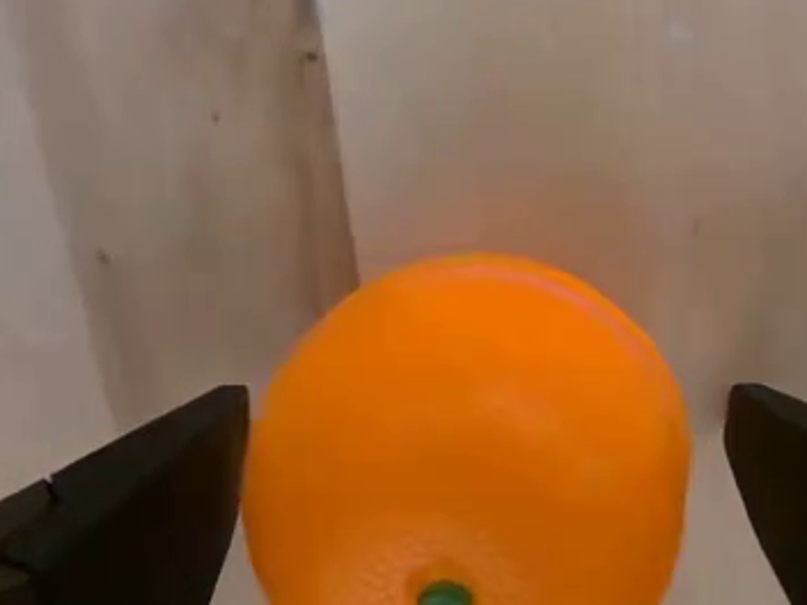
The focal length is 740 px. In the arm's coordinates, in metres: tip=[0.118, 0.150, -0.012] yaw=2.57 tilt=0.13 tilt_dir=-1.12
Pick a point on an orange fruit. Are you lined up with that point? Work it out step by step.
Orange fruit: pixel (468, 452)
Where the gripper would land: (505, 415)
Gap right in the picture ≈ -0.003 m
Gap up in the picture ≈ 0.010 m (as if seen from straight overhead; perspective puts the point's pixel below the landing spot)
Picture right, in the arm's axes = (cos(yaw), sin(yaw)) = (cos(2.57), sin(2.57)) = (-0.841, 0.541)
Picture up, in the arm's axes = (-sin(yaw), cos(yaw)) = (-0.541, -0.841)
Move = gap right · picture right + gap up · picture up = -0.003 · (-0.841, 0.541) + 0.010 · (-0.541, -0.841) = (-0.003, -0.010) m
Goal = tip + move = (0.118, 0.150) + (-0.003, -0.010) = (0.115, 0.140) m
Distance to move = √((-0.003)² + (-0.010)²) = 0.010 m
Lined up (within 0.02 m)? 0.010 < 0.02, so yes
